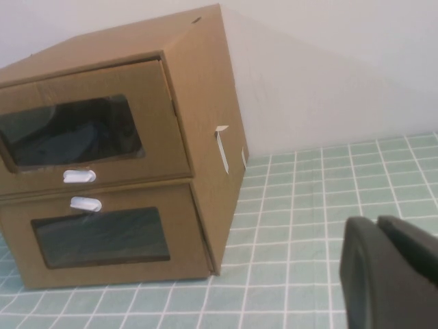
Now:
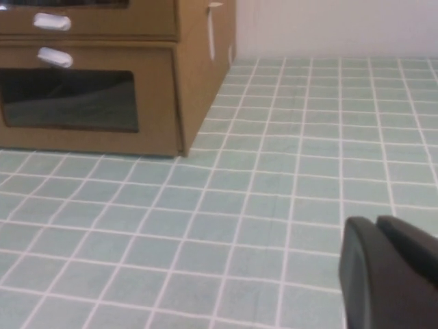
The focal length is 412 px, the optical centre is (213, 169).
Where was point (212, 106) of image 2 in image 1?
[235, 214]
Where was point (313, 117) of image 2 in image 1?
[334, 214]
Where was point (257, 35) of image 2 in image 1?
[266, 135]
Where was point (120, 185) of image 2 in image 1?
[160, 317]
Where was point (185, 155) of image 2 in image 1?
[218, 274]
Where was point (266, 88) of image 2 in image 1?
[283, 187]
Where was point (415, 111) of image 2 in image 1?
[433, 195]
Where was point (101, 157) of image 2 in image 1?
[138, 287]
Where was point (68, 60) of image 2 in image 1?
[98, 205]
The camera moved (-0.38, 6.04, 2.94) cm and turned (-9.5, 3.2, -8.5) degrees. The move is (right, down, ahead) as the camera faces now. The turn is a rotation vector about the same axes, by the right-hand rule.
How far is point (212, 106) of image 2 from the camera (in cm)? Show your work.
In image 1: (235, 214)
Lens distortion: small
Corrected for the turn = (235, 214) rotated by (9.5, -3.2, 8.5) degrees = (210, 147)
Parallax in y = 147 - 106 = 41 px
Pixels from centre = 147 - 169 = -22 px
Depth = (focal length × move down - pixels from centre × move ahead) / parallax = (412 × 6.04 - (-22) × 2.94) / 41 = (2488.48 - (-64.68)) / 41 = 2553.16 / 41 = 62.3 cm
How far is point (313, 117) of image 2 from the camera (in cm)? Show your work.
In image 1: (334, 214)
Lens distortion: small
Corrected for the turn = (334, 214) rotated by (9.5, -3.2, 8.5) degrees = (306, 161)
Parallax in y = 161 - 117 = 44 px
Pixels from centre = 161 - 169 = -8 px
Depth = (focal length × move down - pixels from centre × move ahead) / parallax = (412 × 6.04 - (-8) × 2.94) / 44 = (2488.48 - (-23.52)) / 44 = 2512 / 44 = 57.1 cm
